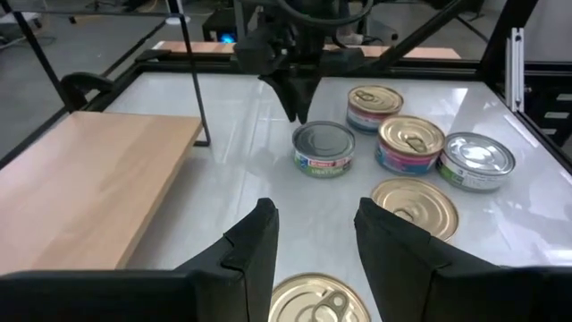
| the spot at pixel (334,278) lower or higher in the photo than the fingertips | lower |
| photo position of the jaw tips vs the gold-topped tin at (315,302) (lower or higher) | higher |
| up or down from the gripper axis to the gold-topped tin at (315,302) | down |
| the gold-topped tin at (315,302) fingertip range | 14.6 centimeters |
